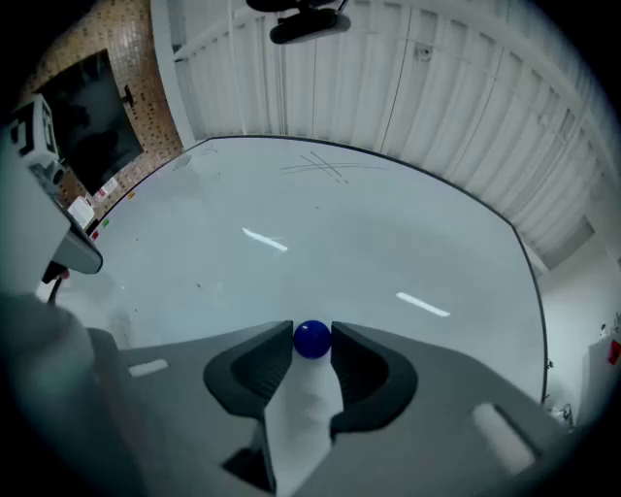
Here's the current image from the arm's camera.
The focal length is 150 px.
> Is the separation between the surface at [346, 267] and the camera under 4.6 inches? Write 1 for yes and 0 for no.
0
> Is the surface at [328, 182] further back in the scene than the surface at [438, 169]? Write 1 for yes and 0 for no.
0
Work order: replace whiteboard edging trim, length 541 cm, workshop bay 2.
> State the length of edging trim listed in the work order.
The work order lists 541 cm of edging trim.
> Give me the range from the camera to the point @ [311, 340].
3.9 inches.
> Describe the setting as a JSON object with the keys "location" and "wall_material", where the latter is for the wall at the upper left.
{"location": "indoors", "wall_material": "brick"}
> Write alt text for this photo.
A fisheye view from a gripper shows a small, dark blue round object between its fingers, with a large whiteboard beyond.
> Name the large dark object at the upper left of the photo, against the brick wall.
It is a flat black screen, such as a television, mounted on the wall.
